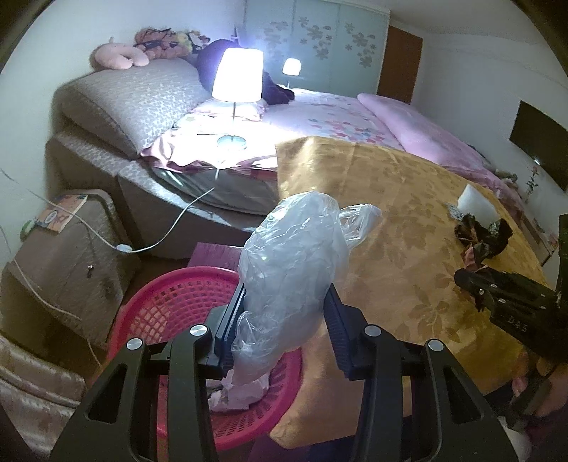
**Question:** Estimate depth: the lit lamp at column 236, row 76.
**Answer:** 538 mm

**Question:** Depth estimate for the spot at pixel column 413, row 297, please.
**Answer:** 179 mm

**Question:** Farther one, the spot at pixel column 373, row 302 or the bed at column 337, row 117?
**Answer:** The bed at column 337, row 117

